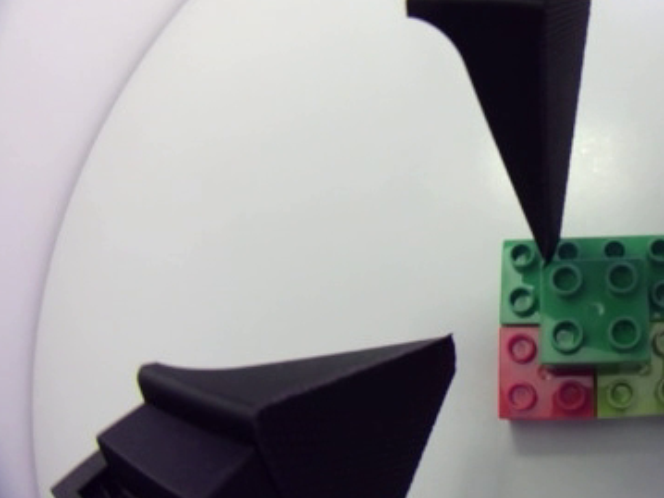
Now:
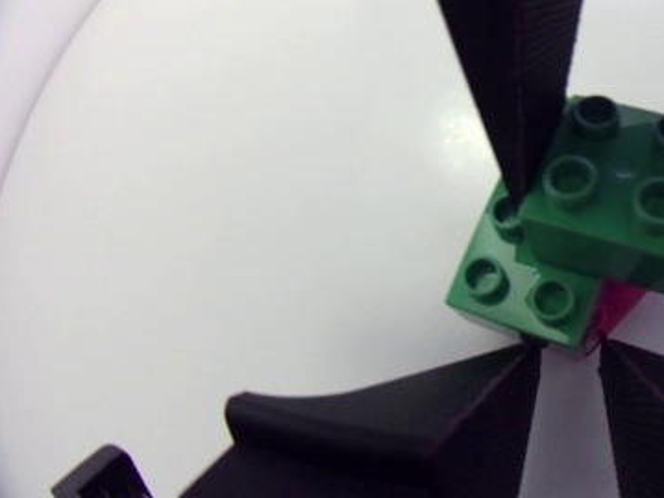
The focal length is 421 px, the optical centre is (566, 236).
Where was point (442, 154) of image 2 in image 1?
[491, 191]
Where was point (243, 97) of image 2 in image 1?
[311, 141]
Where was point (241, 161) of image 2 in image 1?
[314, 198]
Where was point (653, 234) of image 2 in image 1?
moved
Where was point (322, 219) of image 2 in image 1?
[389, 247]
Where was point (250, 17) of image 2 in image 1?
[310, 67]
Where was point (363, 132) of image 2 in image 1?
[422, 173]
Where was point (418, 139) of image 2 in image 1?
[470, 178]
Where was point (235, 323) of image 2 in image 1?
[312, 333]
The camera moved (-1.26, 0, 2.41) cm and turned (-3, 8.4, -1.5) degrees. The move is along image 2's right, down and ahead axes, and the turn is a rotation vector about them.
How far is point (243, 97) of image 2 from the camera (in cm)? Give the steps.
Same point in image 1: (311, 141)
Lens distortion: too large to triangulate
Depth ≈ 15.1 cm
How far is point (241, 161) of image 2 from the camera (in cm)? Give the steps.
Same point in image 1: (314, 198)
Lens distortion: too large to triangulate
Depth ≈ 13.9 cm
